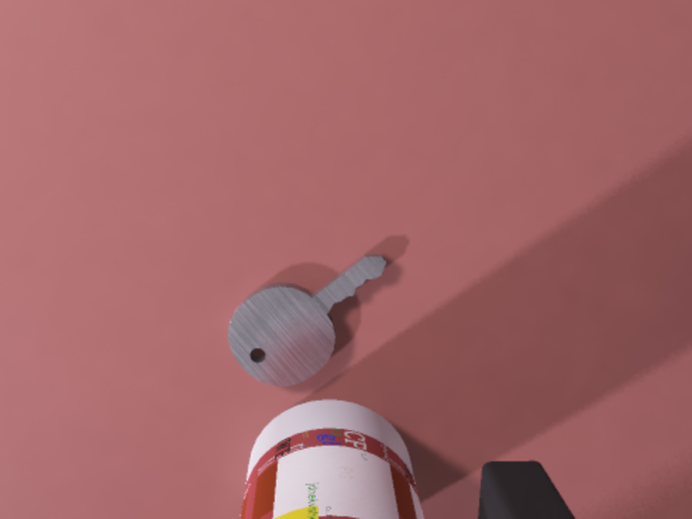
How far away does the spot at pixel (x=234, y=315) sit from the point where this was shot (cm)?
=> about 17.6 cm
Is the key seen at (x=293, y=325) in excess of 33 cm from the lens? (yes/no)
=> no
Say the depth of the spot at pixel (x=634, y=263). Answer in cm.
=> about 18.0 cm
